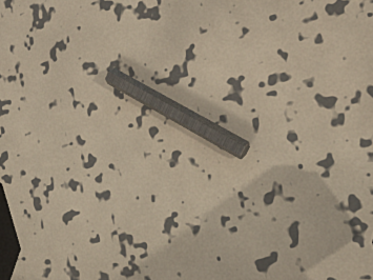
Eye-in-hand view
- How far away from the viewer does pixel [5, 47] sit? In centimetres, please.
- 20.0 cm.
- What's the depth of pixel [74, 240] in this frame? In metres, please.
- 0.187 m.
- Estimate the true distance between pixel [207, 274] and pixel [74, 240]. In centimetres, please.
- 5.1 cm.
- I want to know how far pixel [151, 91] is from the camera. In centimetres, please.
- 16.9 cm.
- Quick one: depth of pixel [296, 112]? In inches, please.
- 6.0 in.
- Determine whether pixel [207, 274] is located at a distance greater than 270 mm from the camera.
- Nope.
